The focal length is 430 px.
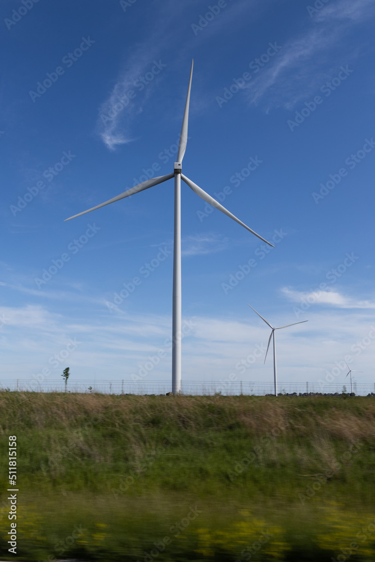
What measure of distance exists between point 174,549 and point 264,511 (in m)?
4.16

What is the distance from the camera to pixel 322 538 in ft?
27.5

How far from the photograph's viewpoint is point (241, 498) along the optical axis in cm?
1439

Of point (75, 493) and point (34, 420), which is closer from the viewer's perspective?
point (75, 493)

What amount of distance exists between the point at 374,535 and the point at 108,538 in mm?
5241

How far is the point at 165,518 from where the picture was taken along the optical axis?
9828 mm

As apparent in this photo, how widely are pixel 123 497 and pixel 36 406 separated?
12.6m

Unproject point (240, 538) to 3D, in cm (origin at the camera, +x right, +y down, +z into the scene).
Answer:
(102, 498, 842)

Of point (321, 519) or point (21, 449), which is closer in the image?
point (321, 519)

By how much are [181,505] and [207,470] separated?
17.0 ft

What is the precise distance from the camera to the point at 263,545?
27.0ft

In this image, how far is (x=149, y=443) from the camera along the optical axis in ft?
66.2

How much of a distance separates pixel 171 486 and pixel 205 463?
227cm

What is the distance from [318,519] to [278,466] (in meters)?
7.34

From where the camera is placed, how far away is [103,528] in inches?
356

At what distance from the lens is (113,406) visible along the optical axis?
957 inches

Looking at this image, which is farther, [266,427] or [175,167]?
[175,167]

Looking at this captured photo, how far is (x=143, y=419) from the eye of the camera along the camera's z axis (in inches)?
893

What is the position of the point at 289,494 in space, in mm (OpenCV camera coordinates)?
(3475, 7306, 14852)

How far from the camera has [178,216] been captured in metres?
36.5

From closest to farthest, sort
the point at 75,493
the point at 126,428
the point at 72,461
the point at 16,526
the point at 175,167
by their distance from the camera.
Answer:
the point at 16,526 < the point at 75,493 < the point at 72,461 < the point at 126,428 < the point at 175,167

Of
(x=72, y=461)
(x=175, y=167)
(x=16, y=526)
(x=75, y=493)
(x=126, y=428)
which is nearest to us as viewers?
(x=16, y=526)

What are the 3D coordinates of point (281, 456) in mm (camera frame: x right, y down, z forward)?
(3869, 7217, 17922)
